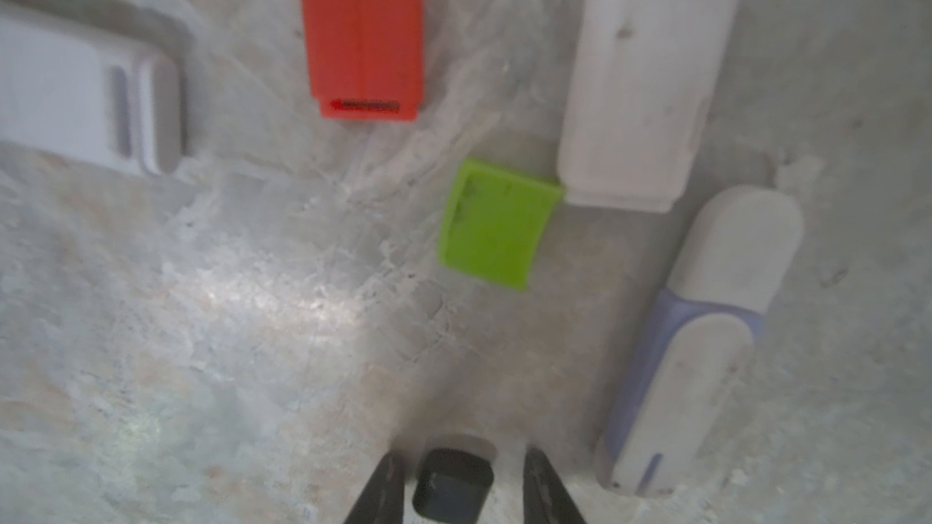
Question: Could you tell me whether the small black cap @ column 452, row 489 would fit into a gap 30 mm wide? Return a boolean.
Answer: true

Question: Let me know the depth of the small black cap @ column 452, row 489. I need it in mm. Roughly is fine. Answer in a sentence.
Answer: The small black cap @ column 452, row 489 appears at a camera distance of 91 mm.

